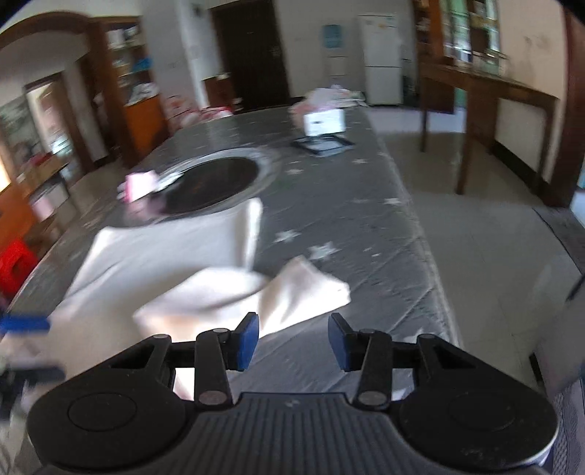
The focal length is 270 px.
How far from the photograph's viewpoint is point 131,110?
102.60 inches

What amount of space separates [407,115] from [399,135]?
0.869 metres

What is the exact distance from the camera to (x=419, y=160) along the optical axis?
1915mm

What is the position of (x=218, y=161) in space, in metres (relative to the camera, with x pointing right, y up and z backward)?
(-0.162, 0.201, -0.559)

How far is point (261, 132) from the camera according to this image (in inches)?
26.02

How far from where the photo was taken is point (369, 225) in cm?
30.5

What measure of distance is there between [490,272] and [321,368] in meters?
1.229

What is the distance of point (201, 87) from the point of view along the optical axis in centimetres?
316.6

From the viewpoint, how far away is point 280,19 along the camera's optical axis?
2995 millimetres

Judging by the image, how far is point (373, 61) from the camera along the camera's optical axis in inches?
115.45

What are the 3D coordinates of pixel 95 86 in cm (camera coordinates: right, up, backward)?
(-309.6, 262.3, -282.4)

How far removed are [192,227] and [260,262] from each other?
128 mm

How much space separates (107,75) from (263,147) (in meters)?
3.257

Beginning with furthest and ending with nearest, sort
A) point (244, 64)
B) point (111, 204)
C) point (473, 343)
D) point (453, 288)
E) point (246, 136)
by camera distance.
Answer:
point (244, 64) > point (453, 288) > point (473, 343) > point (246, 136) > point (111, 204)

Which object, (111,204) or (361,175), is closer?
(361,175)

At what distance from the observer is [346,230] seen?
0.997 feet

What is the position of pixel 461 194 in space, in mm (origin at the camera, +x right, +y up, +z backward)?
(1106, 378, -1492)

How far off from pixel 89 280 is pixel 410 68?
4.417m

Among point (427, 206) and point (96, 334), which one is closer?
point (96, 334)

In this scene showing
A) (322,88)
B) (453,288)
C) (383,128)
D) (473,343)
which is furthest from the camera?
(383,128)

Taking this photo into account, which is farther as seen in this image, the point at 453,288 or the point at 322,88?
the point at 453,288

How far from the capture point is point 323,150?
18.84 inches

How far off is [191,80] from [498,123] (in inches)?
142.86
